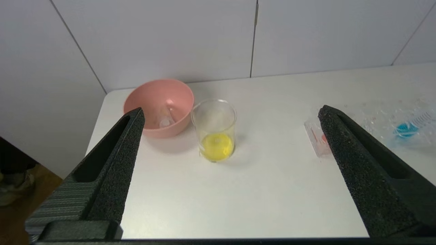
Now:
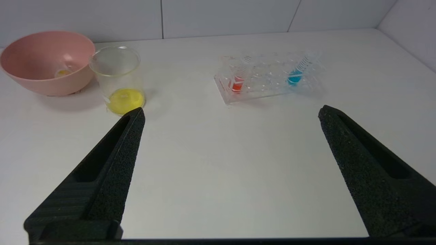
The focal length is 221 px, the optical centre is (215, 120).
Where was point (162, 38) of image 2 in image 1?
[251, 76]
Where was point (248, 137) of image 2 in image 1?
[344, 201]
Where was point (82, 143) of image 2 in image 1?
[178, 186]
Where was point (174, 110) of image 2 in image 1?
[262, 159]
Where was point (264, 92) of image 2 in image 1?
hidden
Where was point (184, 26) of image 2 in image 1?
[273, 66]
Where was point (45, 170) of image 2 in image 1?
[149, 209]
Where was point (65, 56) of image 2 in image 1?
[168, 101]
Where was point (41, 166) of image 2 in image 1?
[146, 204]
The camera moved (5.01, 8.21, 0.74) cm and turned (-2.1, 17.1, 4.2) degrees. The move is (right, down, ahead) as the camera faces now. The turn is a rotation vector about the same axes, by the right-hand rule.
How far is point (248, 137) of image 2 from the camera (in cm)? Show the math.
Match in image 1: (344, 201)
Lens distortion: small
Without the rotation = (344, 201) rotated by (2.1, -17.1, -4.2) degrees = (270, 177)
Disparity in y = 177 - 137 = 40 px
Pixels from centre = 177 - 120 = 57 px
Depth = (focal length · move down - pixels from centre · move ahead) / disparity = (221 · 8.21 - 57 · 0.74) / 40 = (1814.41 - 42.18) / 40 = 1772.23 / 40 = 44.3 cm
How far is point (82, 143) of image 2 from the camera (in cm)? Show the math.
Match in image 1: (178, 186)
Lens distortion: small
Without the rotation = (178, 186) rotated by (2.1, -17.1, -4.2) degrees = (111, 189)
Disparity in y = 189 - 143 = 46 px
Pixels from centre = 189 - 120 = 69 px
Depth = (focal length · move down - pixels from centre · move ahead) / disparity = (221 · 8.21 - 69 · 0.74) / 46 = (1814.41 - 51.06) / 46 = 1763.35 / 46 = 38.3 cm
